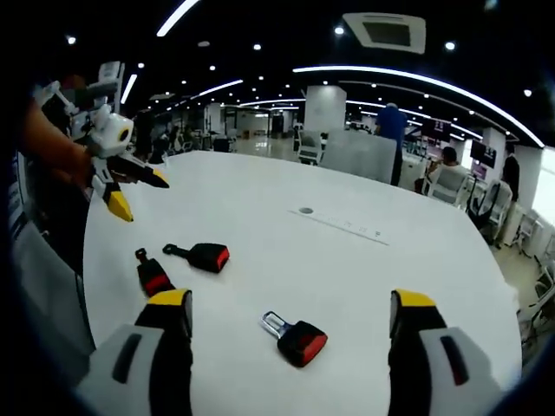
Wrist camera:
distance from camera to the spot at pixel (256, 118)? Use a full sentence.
In camera coordinates, the spot at pixel (256, 118) has a depth of 5.62 m.

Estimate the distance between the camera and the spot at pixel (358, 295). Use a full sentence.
From where the picture was taken, the spot at pixel (358, 295) is about 0.26 m away.

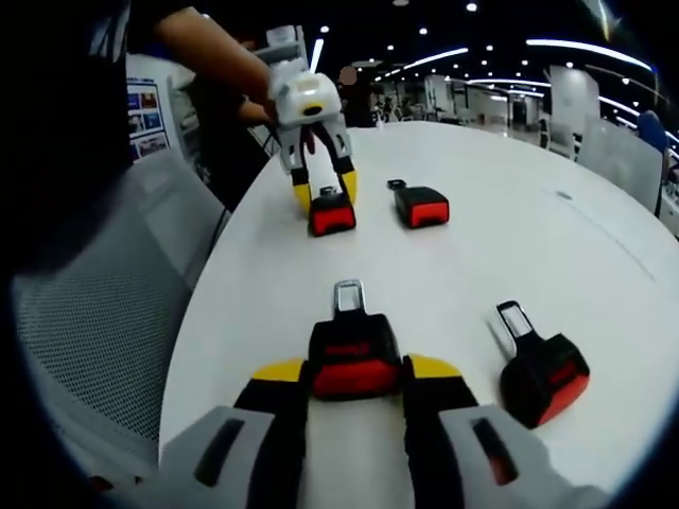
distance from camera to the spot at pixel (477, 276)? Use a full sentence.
In camera coordinates, the spot at pixel (477, 276) has a depth of 0.17 m.

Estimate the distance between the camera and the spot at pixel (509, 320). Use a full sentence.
From where the picture was taken, the spot at pixel (509, 320) is about 0.13 m away.

